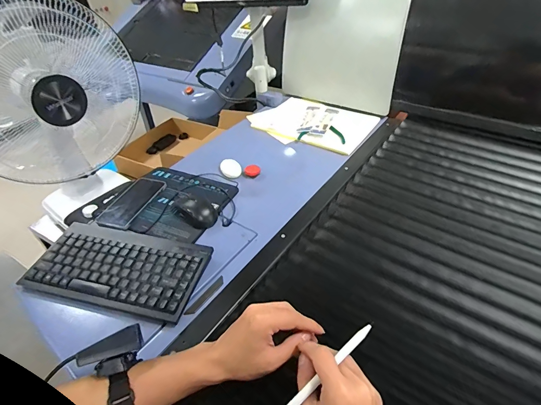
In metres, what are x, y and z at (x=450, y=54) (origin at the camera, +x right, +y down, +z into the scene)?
(0.711, -0.587, 1.323)

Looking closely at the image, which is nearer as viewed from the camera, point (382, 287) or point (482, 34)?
point (382, 287)

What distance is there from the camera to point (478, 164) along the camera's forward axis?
845 millimetres

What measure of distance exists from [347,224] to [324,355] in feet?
1.198

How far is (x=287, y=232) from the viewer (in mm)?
660

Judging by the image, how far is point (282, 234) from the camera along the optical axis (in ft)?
2.144

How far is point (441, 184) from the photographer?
77.2 cm

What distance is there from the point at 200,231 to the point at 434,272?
0.436 metres

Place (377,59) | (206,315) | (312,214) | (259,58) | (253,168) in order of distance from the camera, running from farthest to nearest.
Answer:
1. (259,58)
2. (377,59)
3. (253,168)
4. (312,214)
5. (206,315)

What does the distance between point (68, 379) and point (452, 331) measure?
524 millimetres

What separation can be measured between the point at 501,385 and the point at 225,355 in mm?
379

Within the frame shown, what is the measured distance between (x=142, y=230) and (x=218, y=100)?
1.158 metres

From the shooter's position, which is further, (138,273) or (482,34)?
(482,34)

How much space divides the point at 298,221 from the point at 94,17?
2.682ft

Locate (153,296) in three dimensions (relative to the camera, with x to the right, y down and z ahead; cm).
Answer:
(-18.3, 14.6, 52.1)

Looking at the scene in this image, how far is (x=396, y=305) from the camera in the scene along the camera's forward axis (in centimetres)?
53.4

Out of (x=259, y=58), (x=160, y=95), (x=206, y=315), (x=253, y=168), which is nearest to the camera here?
(x=206, y=315)

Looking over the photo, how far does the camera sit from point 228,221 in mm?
686

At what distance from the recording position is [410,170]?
2.689ft

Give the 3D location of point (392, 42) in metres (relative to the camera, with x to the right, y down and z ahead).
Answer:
(0.355, -0.466, 0.975)

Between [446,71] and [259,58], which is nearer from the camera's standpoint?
[259,58]

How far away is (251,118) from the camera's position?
102.7 centimetres

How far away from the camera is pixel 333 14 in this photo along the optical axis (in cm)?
102.7
